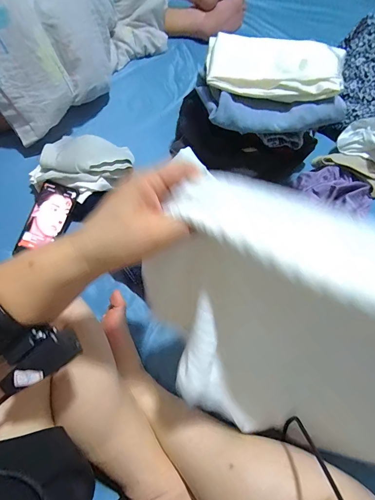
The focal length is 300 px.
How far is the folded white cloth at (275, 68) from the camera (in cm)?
53.9
